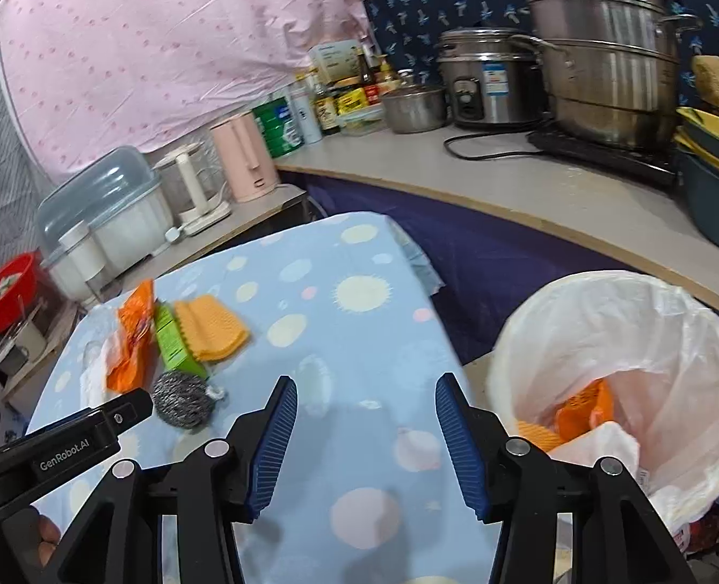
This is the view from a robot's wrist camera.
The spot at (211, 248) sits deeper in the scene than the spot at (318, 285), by 0.316 meters.
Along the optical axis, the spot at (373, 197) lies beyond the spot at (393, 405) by 0.482 meters.
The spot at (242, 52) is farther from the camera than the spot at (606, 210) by 0.499 meters.
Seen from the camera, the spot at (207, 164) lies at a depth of 0.807 meters.
